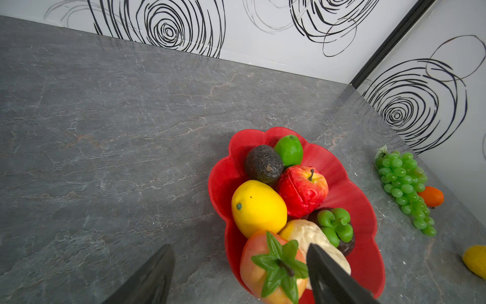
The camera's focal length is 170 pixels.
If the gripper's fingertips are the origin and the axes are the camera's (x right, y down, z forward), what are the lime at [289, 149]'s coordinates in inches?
(3.0, -2.3, 6.8)
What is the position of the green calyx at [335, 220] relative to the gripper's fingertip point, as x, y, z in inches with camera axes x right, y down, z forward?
(4.8, 1.1, 4.9)
